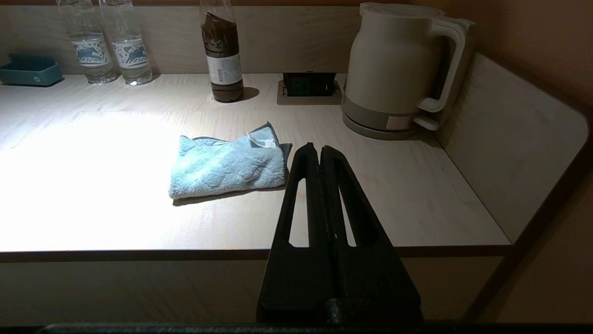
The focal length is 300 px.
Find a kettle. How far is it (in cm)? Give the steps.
Position in the image: (387, 102)
Opposite edges: (349, 62), (460, 84)
Apparent size = √((460 − 349)² + (84 − 62)²) = 113 px
Actual size ≈ 16.8 cm
Depth = focal length × actual size ÷ apparent size = 300 × 16.8 ÷ 113 = 44.6 cm
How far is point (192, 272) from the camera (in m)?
0.354
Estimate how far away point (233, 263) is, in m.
0.344
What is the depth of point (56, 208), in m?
0.377
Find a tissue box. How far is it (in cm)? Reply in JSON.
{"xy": [31, 70], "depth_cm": 67.6}
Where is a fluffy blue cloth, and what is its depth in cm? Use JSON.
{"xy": [221, 166], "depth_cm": 39.3}
